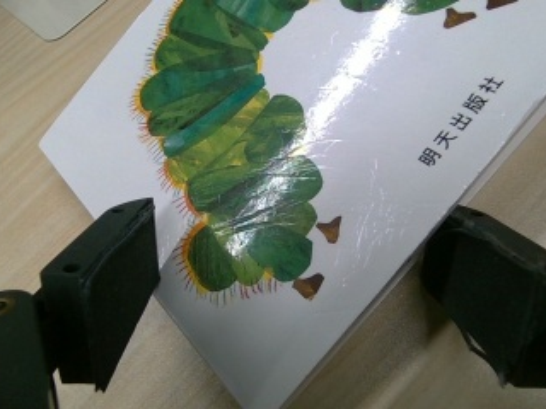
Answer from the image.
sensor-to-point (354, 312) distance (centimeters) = 7.9
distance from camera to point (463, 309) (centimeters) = 7.6
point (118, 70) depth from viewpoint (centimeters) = 12.6
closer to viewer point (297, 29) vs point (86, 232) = point (86, 232)
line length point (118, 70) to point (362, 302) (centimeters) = 11.0
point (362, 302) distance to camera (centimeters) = 8.0
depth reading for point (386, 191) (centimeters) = 7.8
